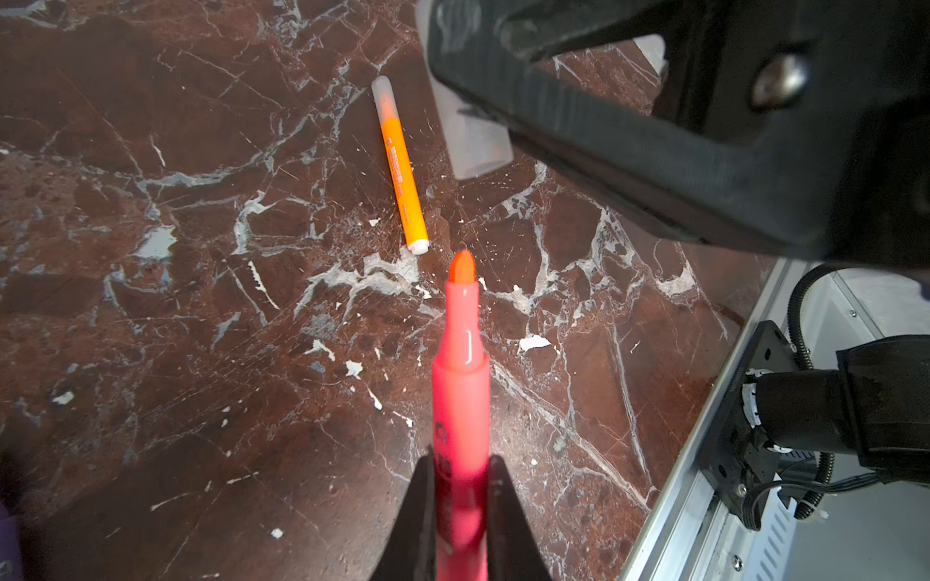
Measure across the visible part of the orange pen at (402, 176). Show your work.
True span ≈ 13.8 cm
Edge pixels: (380, 76), (420, 254)
Span in pixels = √((420 - 380)² + (254 - 76)²) = 182 px
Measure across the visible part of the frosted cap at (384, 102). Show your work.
True span ≈ 3.6 cm
Edge pixels: (378, 76), (389, 119)
Span in pixels = √((389 - 378)² + (119 - 76)²) = 44 px
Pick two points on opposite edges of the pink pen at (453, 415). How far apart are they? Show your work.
True span ≈ 1.4 cm
Edge pixels: (433, 416), (489, 415)
Span in pixels = √((489 - 433)² + (416 - 415)²) = 56 px
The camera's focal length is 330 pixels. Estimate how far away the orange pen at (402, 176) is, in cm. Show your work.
Distance = focal length × true span / span in pixels = 330 × 13.8 / 182 = 25.0 cm
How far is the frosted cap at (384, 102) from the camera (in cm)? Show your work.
Distance = focal length × true span / span in pixels = 330 × 3.6 / 44 = 27.0 cm
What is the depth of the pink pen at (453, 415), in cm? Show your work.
Distance = focal length × true span / span in pixels = 330 × 1.4 / 56 = 8.2 cm
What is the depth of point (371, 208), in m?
0.233
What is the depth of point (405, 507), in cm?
6.9
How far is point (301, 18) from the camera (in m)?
0.254
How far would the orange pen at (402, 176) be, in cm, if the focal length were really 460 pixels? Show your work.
Distance = focal length × true span / span in pixels = 460 × 13.8 / 182 = 34.9 cm
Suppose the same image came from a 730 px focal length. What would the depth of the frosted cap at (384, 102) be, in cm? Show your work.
Distance = focal length × true span / span in pixels = 730 × 3.6 / 44 = 59.7 cm
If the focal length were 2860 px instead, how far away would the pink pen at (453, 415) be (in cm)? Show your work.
Distance = focal length × true span / span in pixels = 2860 × 1.4 / 56 = 71.5 cm
